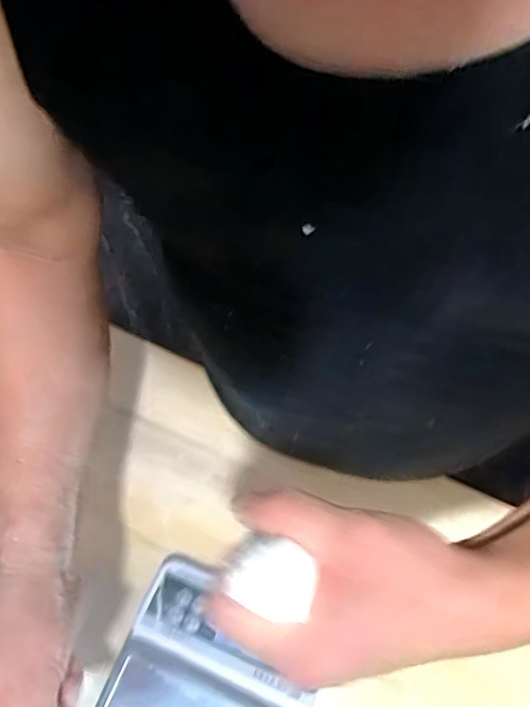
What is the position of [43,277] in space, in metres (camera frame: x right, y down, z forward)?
(-0.133, -0.044, 0.341)

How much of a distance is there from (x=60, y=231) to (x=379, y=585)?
0.263 m

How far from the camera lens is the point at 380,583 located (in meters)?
0.216

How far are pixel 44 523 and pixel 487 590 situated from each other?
0.230m

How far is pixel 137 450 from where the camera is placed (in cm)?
50.7

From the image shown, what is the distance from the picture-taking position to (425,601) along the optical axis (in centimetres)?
21.5

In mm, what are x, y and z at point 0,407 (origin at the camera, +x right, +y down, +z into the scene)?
(-156, 33, 327)

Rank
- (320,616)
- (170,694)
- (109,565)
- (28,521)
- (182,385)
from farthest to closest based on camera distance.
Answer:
(182,385)
(109,565)
(170,694)
(28,521)
(320,616)

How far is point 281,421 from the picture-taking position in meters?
0.365

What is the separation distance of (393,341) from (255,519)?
0.330ft

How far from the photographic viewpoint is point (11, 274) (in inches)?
13.14

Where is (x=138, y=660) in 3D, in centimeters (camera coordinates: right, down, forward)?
(-9.6, 23.2, 40.4)

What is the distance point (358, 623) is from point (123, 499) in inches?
12.76

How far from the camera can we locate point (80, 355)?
1.170 ft

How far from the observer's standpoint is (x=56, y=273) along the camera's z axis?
0.346m

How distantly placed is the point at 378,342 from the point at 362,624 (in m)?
0.122

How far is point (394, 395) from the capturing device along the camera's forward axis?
0.930 ft

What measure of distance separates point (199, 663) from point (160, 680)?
1.22 inches

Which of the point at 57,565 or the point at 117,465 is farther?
the point at 117,465

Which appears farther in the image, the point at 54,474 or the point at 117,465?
the point at 117,465

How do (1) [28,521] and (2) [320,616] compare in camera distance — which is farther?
(1) [28,521]

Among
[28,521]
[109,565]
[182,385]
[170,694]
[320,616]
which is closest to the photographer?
[320,616]

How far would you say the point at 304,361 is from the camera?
0.301m
